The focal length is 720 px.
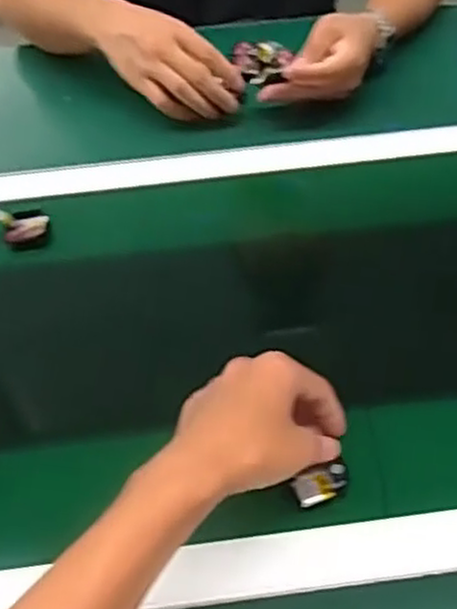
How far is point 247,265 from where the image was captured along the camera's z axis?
4.219 ft

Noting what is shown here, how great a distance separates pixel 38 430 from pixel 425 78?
688mm

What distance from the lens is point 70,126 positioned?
874 mm

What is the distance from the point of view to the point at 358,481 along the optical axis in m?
0.470

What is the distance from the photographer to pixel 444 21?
3.017 ft

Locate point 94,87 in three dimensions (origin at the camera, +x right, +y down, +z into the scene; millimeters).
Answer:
(-148, -241, 893)

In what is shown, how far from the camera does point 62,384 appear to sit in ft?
3.491

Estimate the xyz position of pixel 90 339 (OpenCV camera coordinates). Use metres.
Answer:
(-0.195, 0.056, 1.083)

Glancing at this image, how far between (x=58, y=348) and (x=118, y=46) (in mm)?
424

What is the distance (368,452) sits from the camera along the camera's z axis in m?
0.488

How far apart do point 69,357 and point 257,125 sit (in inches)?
17.65

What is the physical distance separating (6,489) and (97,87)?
1.659 feet

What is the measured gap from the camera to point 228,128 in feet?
2.704

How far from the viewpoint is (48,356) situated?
1.030 m

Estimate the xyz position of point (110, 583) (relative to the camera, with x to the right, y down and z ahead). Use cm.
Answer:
(-5.2, 12.6, 31.9)

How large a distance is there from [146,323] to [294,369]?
748 mm

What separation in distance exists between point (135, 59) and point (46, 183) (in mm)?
159

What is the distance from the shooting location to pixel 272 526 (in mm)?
445
